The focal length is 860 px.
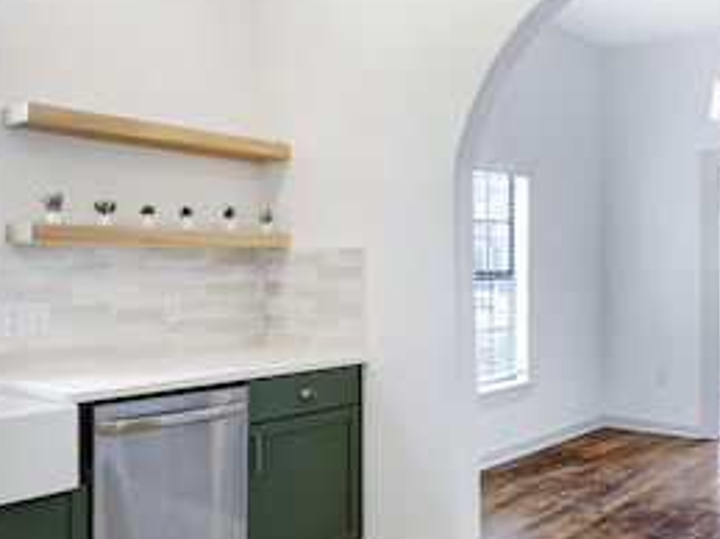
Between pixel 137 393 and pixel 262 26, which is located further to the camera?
pixel 262 26

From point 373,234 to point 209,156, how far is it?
87cm

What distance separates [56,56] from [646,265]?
479 centimetres

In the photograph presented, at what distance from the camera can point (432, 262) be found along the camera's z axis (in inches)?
138

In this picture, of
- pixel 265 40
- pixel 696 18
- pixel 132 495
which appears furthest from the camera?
pixel 696 18

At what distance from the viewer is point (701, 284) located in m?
6.36

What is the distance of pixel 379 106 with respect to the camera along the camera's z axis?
3692mm

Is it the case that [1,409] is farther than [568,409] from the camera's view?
No

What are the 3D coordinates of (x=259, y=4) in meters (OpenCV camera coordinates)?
(-0.47, -1.28, 4.17)

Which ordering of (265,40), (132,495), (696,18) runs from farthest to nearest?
(696,18)
(265,40)
(132,495)

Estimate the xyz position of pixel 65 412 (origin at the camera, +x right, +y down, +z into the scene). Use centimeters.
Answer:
(-90, 44, 273)

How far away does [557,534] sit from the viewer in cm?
419

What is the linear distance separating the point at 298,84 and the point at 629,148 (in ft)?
12.0

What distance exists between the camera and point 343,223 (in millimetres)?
3843

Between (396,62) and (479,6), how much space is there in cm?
45

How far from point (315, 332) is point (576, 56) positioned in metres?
3.71

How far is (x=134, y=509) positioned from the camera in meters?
2.89

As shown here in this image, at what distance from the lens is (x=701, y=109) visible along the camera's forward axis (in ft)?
20.8

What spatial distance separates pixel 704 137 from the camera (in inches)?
250

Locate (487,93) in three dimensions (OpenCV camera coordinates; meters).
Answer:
(0.52, -0.71, 3.39)

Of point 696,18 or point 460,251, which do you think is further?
point 696,18

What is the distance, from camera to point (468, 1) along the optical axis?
3390mm

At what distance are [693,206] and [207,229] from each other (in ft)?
13.4
